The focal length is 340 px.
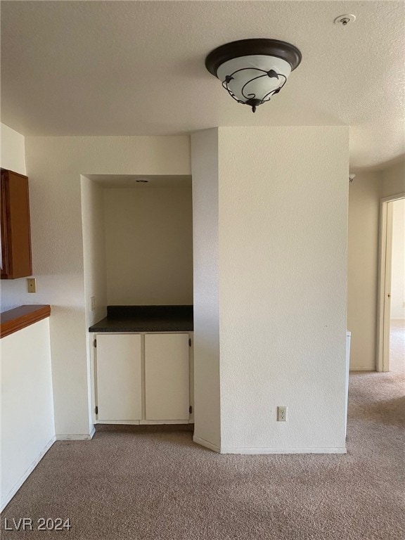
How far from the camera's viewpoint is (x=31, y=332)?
2379mm

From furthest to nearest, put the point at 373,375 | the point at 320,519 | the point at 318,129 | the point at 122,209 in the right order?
the point at 373,375 → the point at 122,209 → the point at 318,129 → the point at 320,519

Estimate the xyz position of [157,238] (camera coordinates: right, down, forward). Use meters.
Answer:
(-0.42, -0.30, 3.24)

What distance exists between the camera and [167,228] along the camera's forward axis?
324 cm

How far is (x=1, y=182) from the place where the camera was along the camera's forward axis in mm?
2234

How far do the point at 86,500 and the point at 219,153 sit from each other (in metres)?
2.31

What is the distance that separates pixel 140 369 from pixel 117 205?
1.51m

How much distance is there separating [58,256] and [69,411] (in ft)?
3.96

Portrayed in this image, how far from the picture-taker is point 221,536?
5.72 feet

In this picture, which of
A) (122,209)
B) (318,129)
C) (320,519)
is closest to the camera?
(320,519)

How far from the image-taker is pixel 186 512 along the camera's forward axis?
191 cm

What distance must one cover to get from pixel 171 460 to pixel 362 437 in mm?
1474

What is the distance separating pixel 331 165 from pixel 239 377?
1.60 m

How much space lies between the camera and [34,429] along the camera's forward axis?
2355mm

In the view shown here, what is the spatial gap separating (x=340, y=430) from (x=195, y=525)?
4.00 ft

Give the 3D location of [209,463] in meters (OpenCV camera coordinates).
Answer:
(0.05, 1.33, 2.35)

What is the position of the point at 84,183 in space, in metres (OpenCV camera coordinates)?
(-0.92, -0.67, 2.64)

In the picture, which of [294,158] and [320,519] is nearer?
[320,519]

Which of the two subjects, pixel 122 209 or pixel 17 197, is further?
pixel 122 209

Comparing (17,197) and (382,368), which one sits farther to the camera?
(382,368)

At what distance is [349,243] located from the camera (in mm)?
4008

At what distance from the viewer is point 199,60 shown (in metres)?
1.47

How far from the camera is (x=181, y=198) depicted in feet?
10.6
